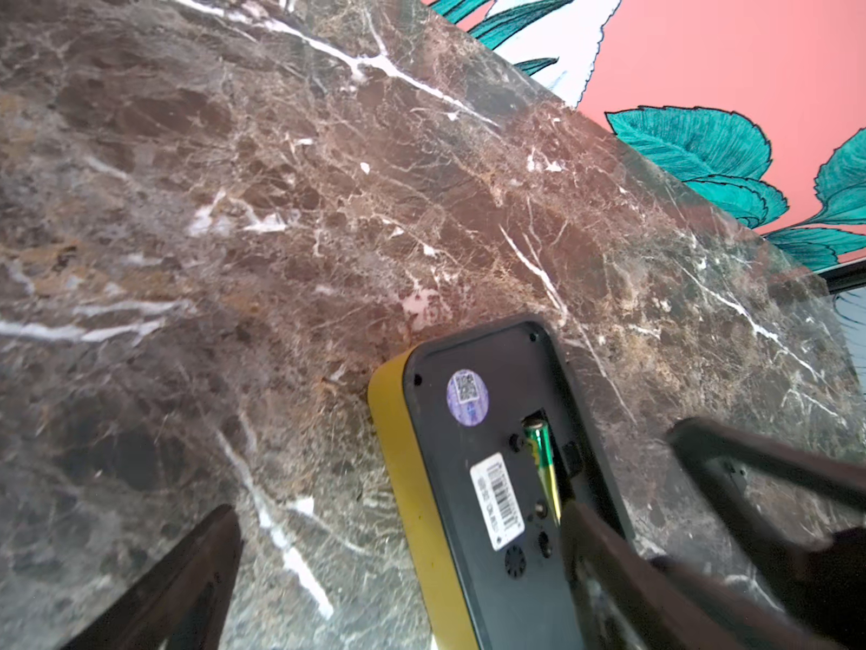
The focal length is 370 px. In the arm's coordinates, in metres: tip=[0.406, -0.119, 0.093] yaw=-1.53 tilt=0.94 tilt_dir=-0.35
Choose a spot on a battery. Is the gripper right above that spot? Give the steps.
Battery: pixel (542, 461)
Going straight down, the gripper lands at: (315, 500)
Error right in the picture ~ 0.098 m
Error up in the picture ~ 0.015 m
Picture right, in the arm's axes = (cos(yaw), sin(yaw)) = (cos(-1.53), sin(-1.53)) = (0.041, -0.999)
Picture up, in the arm's axes = (-sin(yaw), cos(yaw)) = (0.999, 0.041)
Move = error right * picture right + error up * picture up = 0.098 * (0.041, -0.999) + 0.015 * (0.999, 0.041) = (0.019, -0.097) m
New position = tip + move = (0.406, -0.119) + (0.019, -0.097) = (0.425, -0.216) m
Distance to move = sqrt(0.019**2 + (-0.097)**2) = 0.099 m
Lined up (within 0.02 m)? 0.099 >= 0.02, so no
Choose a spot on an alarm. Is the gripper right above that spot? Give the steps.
Alarm: pixel (453, 444)
Going straight down, the gripper lands at: (315, 500)
Error right in the picture ~ 0.048 m
Error up in the picture ~ 0.021 m
Picture right, in the arm's axes = (cos(yaw), sin(yaw)) = (cos(-1.53), sin(-1.53)) = (0.041, -0.999)
Picture up, in the arm's axes = (-sin(yaw), cos(yaw)) = (0.999, 0.041)
Move = error right * picture right + error up * picture up = 0.048 * (0.041, -0.999) + 0.021 * (0.999, 0.041) = (0.023, -0.047) m
New position = tip + move = (0.406, -0.119) + (0.023, -0.047) = (0.429, -0.166) m
Distance to move = sqrt(0.023**2 + (-0.047)**2) = 0.052 m
Lined up (within 0.02 m)? 0.052 >= 0.02, so no
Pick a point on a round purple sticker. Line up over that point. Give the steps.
Round purple sticker: pixel (467, 395)
Going straight down, the gripper lands at: (315, 500)
Error right in the picture ~ 0.057 m
Error up in the picture ~ 0.041 m
Picture right, in the arm's axes = (cos(yaw), sin(yaw)) = (cos(-1.53), sin(-1.53)) = (0.041, -0.999)
Picture up, in the arm's axes = (-sin(yaw), cos(yaw)) = (0.999, 0.041)
Move = error right * picture right + error up * picture up = 0.057 * (0.041, -0.999) + 0.041 * (0.999, 0.041) = (0.043, -0.055) m
New position = tip + move = (0.406, -0.119) + (0.043, -0.055) = (0.449, -0.174) m
Distance to move = sqrt(0.043**2 + (-0.055)**2) = 0.070 m
Already lined up (within 0.02 m)? 0.070 >= 0.02, so no
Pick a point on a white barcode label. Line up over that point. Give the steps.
White barcode label: pixel (499, 501)
Going straight down, the gripper lands at: (315, 500)
Error right in the picture ~ 0.071 m
Error up in the picture ~ -0.001 m
Picture right, in the arm's axes = (cos(yaw), sin(yaw)) = (cos(-1.53), sin(-1.53)) = (0.041, -0.999)
Picture up, in the arm's axes = (-sin(yaw), cos(yaw)) = (0.999, 0.041)
Move = error right * picture right + error up * picture up = 0.071 * (0.041, -0.999) + (-0.001) * (0.999, 0.041) = (0.002, -0.071) m
New position = tip + move = (0.406, -0.119) + (0.002, -0.071) = (0.408, -0.190) m
Distance to move = sqrt(0.002**2 + (-0.071)**2) = 0.071 m
Already lined up (within 0.02 m)? 0.071 >= 0.02, so no
